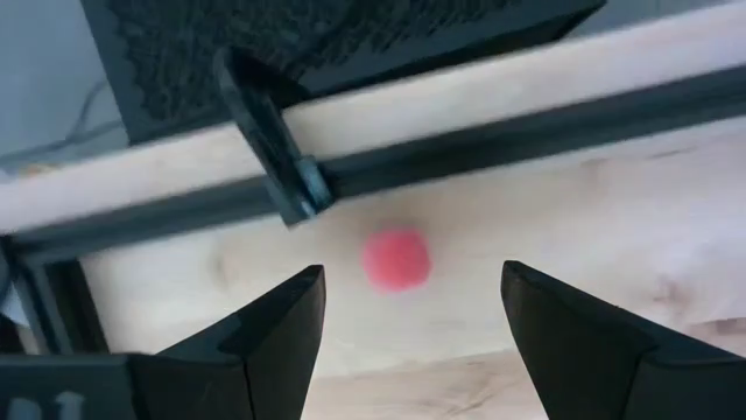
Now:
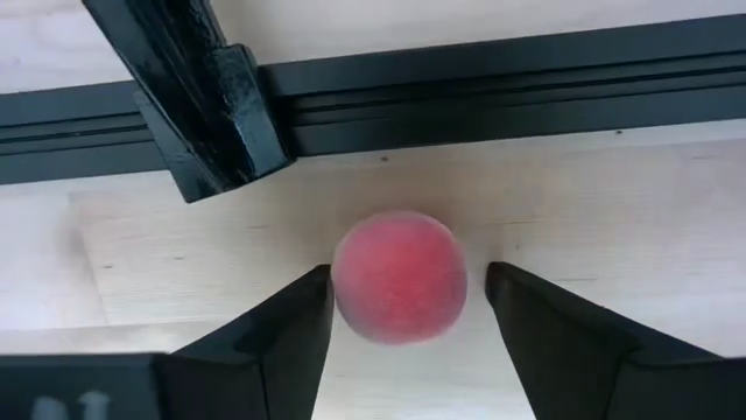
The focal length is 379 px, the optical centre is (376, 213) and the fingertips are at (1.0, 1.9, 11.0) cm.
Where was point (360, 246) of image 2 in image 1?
[371, 244]
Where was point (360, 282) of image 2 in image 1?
[372, 261]
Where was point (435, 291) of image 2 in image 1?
[414, 259]
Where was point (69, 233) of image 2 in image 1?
[215, 259]
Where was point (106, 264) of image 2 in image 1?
[236, 274]
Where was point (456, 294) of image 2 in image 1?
[426, 255]
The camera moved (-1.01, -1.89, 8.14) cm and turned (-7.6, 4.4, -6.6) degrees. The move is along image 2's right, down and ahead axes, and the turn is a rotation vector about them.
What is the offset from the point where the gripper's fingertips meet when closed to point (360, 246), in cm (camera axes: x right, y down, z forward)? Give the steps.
In image 1: (371, 244)
Lens distortion: small
Corrected for the turn = (371, 244) rotated by (7.6, -4.4, 6.6) degrees = (341, 191)
Disparity in y = 191 - 246 = -55 px
Pixels from centre = 191 - 213 = -22 px
Depth = (focal length * move down - pixels from centre * move ahead) / disparity = (379 * (-1.89) - (-22) * 8.14) / (-55) = (-716.31 - (-179.08)) / (-55) = -537.23 / (-55) = 9.8 cm
Right of the camera = (x - centre x) * depth / focal length = (360 - 376) * 9.8 / 379 = -0.4 cm
Down from the camera = (y - centre y) * depth / focal length = (246 - 213) * 9.8 / 379 = 0.9 cm
From the fingertips = (right, down, depth) - fingertips = (-0.4, 0.9, 9.8) - (1.0, 1.9, 11.0) = (-1.4, -1.0, -1.2) cm
Would the fingertips close on that exact spot? maybe
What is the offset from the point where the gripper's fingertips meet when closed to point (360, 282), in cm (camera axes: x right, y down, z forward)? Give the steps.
In image 1: (372, 261)
Lens distortion: small
Corrected for the turn = (372, 261) rotated by (7.6, -4.4, 6.6) degrees = (340, 208)
Disparity in y = 208 - 282 = -74 px
Pixels from centre = 208 - 213 = -5 px
Depth = (focal length * move down - pixels from centre * move ahead) / disparity = (379 * (-1.89) - (-5) * 8.14) / (-74) = (-716.31 - (-40.7)) / (-74) = -675.61 / (-74) = 9.1 cm
Right of the camera = (x - centre x) * depth / focal length = (360 - 376) * 9.1 / 379 = -0.4 cm
Down from the camera = (y - centre y) * depth / focal length = (282 - 213) * 9.1 / 379 = 1.7 cm
From the fingertips = (right, down, depth) - fingertips = (-0.4, 1.7, 9.1) - (1.0, 1.9, 11.0) = (-1.4, -0.2, -1.9) cm
Would the fingertips close on that exact spot? yes
